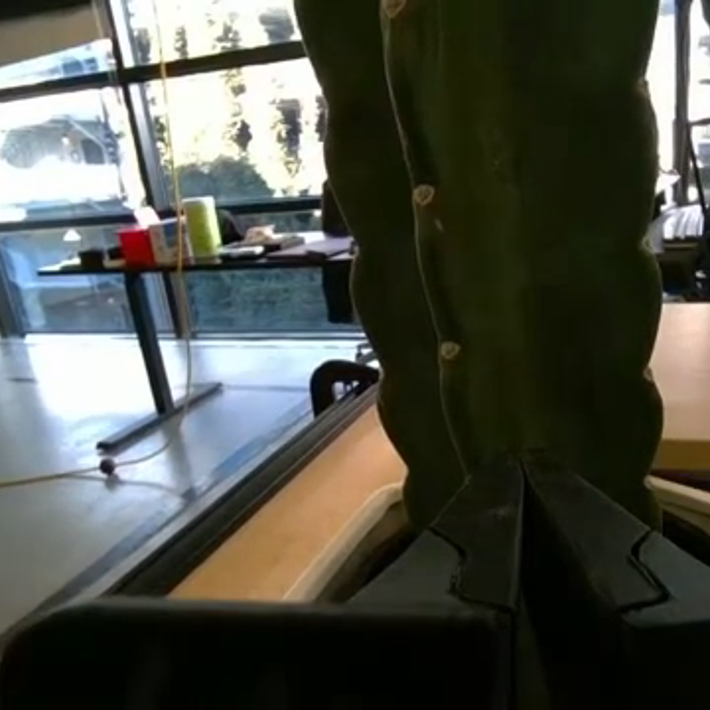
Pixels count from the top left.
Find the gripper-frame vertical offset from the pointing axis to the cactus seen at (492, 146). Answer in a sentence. The gripper's vertical error to the cactus seen at (492, 146), expressed in its own frame, is 5.3 cm up.
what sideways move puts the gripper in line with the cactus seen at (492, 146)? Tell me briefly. Estimate: 0.3 cm left.
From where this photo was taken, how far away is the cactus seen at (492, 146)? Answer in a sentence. The cactus seen at (492, 146) sits about 10.6 cm away.
